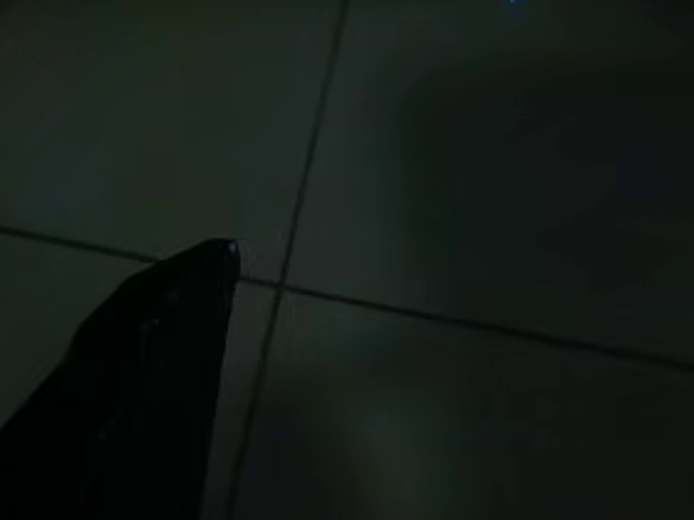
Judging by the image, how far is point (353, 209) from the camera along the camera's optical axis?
66.2 cm

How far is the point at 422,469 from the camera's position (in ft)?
2.08

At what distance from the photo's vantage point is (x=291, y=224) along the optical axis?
2.165 feet

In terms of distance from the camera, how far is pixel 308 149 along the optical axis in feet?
2.19

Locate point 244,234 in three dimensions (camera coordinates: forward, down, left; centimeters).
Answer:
(65.9, -1.8, 6.4)

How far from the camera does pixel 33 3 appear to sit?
689mm

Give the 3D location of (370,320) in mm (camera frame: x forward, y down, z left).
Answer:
(649, 38, -17)

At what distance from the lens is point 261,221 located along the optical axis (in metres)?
0.66

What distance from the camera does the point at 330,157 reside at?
0.67 meters

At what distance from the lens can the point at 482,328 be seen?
64.8 cm

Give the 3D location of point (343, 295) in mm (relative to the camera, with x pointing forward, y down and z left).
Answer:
(652, 22, 0)

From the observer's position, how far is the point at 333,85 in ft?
2.22
